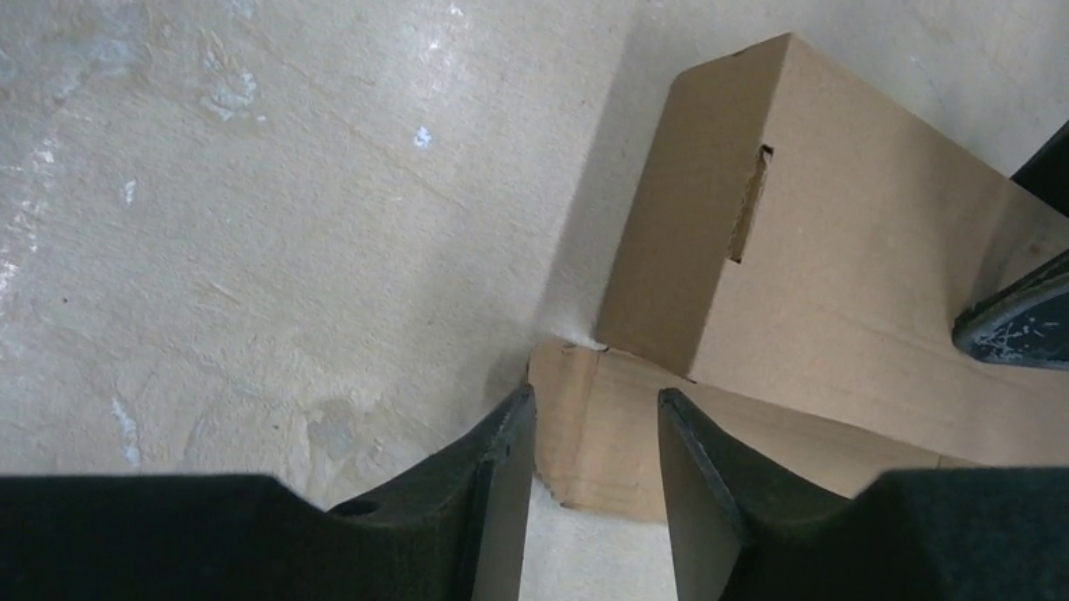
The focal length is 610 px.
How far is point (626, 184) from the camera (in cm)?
19.1
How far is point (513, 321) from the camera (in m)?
0.178
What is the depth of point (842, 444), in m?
0.226
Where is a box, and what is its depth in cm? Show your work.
Position in the image: (823, 230)
Edges: (828, 419), (916, 118)
Span in the image = sqrt((916 - 828)^2 + (419 - 118)^2) = 314 px
True span: about 8.9 cm
Distance = focal length * true span / span in the image = 610 * 8.9 / 314 = 17.3 cm
